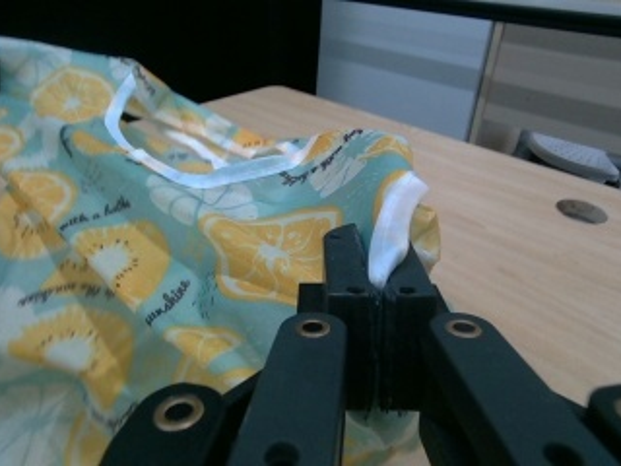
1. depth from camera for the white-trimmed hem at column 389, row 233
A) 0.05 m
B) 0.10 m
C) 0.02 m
B
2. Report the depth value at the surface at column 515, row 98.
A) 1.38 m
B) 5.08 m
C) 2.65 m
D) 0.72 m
A
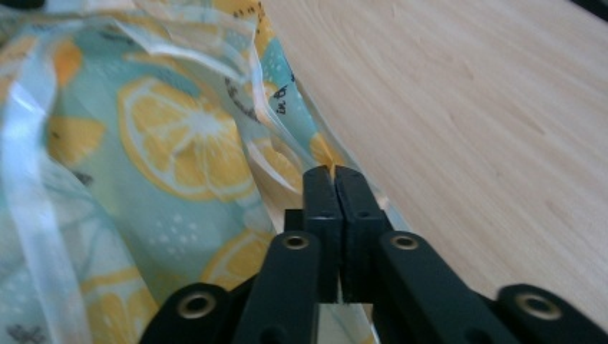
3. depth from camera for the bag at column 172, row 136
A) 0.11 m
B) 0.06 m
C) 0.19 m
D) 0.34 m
C
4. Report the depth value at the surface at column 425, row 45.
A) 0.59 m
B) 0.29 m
B
